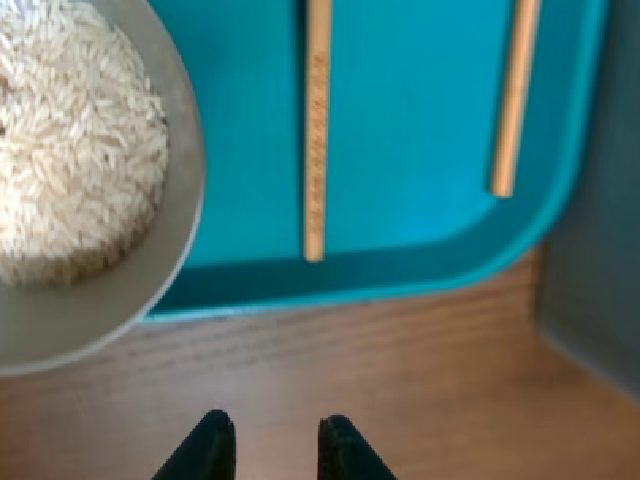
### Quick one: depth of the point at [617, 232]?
~18.8 centimetres

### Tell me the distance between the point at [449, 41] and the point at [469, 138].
~3.5 centimetres

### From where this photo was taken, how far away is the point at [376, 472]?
~7.0 centimetres

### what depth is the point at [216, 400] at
~21.4 centimetres

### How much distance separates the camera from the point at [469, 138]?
~19.6 centimetres

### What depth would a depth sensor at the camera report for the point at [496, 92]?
~19.2 centimetres

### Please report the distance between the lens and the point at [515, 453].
~26.1 centimetres

